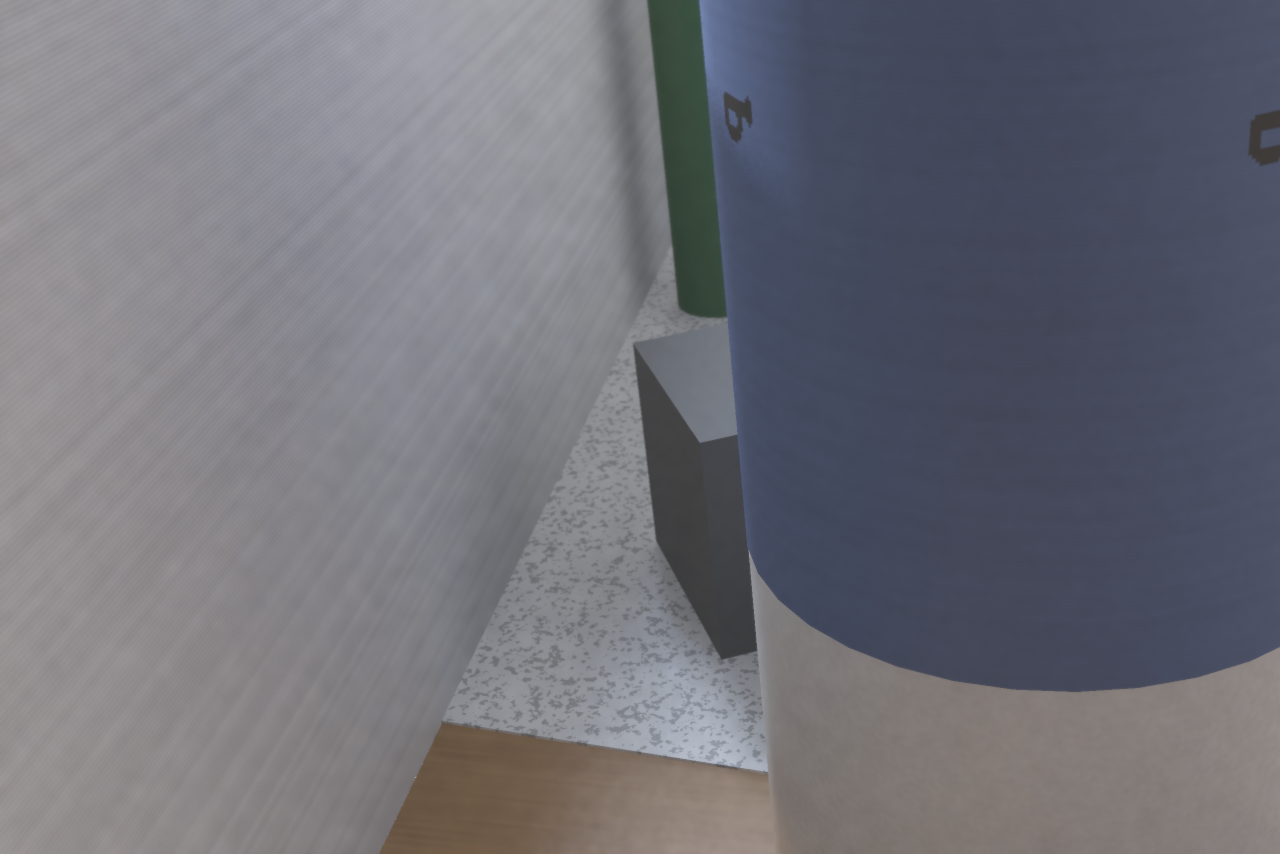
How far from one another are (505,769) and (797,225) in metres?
0.096

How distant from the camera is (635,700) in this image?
0.212m

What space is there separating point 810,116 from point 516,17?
0.415 feet

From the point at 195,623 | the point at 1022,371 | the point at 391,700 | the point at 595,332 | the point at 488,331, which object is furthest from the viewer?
the point at 595,332

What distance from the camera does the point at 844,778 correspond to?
0.519 ft

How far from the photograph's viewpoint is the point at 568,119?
27.3 cm

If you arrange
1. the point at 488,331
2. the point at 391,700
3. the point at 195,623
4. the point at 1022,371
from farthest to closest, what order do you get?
the point at 488,331, the point at 391,700, the point at 195,623, the point at 1022,371

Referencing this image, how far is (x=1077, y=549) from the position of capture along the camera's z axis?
0.439 feet

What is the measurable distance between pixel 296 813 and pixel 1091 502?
8.8 cm

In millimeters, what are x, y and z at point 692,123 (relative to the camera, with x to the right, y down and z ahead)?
(10, -55, 299)

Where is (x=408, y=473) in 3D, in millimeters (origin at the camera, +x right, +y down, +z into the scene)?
(-28, 6, 201)

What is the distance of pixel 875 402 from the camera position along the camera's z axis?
13.5 cm

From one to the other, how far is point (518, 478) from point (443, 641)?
39mm

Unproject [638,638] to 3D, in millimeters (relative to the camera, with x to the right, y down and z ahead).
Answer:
(0, 29, 224)

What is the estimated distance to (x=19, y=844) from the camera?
0.402 feet

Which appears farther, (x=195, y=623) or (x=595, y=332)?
(x=595, y=332)

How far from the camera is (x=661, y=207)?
13.54 inches

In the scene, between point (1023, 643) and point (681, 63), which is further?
point (681, 63)

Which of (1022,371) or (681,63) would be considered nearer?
(1022,371)

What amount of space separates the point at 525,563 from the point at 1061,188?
13.9 cm

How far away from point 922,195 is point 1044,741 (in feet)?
0.167

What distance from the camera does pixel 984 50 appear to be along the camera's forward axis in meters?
0.117

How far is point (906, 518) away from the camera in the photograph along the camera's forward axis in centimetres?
13.8
